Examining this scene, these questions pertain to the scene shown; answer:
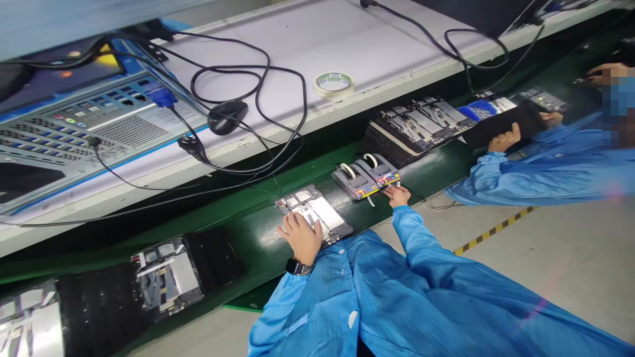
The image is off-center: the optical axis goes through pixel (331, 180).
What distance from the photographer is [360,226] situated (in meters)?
0.671

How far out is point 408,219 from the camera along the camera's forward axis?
1.566ft

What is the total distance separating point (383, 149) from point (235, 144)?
52.2 centimetres

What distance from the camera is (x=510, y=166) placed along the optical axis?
2.259 ft

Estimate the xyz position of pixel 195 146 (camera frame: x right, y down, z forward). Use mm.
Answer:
(-266, -87, 303)

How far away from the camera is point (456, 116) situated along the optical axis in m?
0.585

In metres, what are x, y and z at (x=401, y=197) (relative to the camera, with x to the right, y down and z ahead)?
(0.249, 0.082, 0.558)

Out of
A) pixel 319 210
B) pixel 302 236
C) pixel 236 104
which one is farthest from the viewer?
pixel 319 210

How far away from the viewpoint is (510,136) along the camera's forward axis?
25.61 inches

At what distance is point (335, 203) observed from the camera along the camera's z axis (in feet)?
2.374

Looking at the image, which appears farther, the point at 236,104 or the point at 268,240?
the point at 268,240

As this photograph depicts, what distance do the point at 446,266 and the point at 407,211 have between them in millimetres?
215

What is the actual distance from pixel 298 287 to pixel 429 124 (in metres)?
0.734

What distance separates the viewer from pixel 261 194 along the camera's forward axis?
0.738 meters

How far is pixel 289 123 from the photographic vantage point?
33.8cm

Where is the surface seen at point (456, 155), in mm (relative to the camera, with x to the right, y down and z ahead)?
(636, -166, 792)

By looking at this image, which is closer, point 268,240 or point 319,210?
point 319,210

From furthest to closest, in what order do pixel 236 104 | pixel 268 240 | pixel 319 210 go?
pixel 268 240, pixel 319 210, pixel 236 104

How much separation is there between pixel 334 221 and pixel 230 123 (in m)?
0.431

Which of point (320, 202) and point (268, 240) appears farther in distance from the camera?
point (268, 240)

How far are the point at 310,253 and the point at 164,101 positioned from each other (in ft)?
1.624

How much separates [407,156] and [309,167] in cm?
45.4

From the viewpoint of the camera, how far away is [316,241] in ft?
1.393
